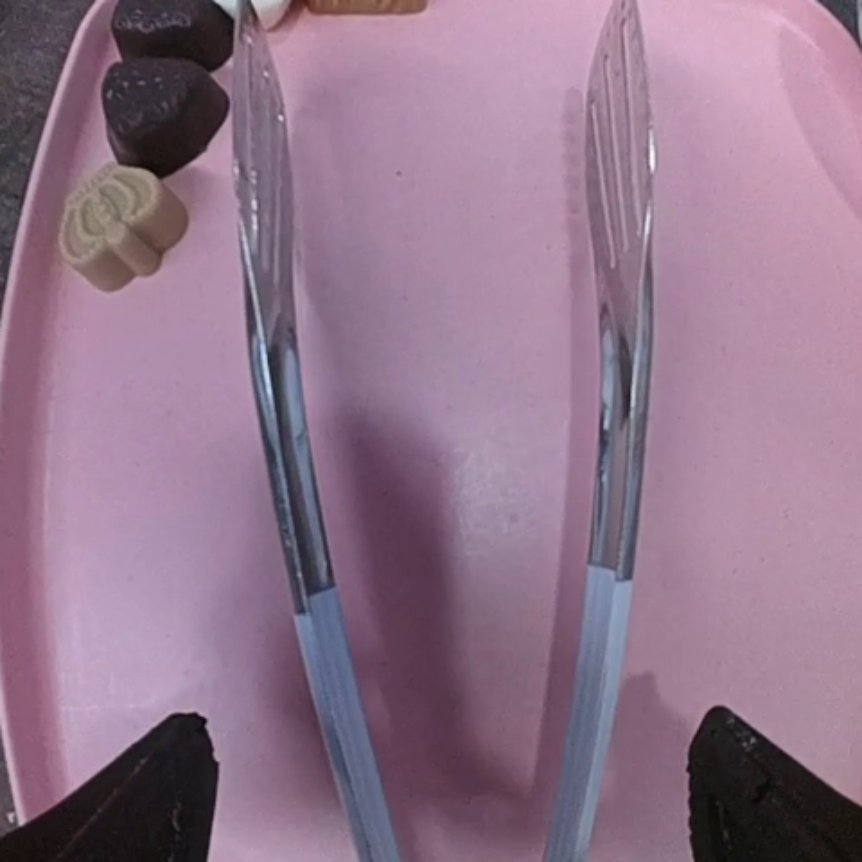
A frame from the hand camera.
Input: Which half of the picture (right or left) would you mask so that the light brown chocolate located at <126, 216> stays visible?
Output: Right.
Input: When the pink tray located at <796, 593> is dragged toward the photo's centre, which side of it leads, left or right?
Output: Left.
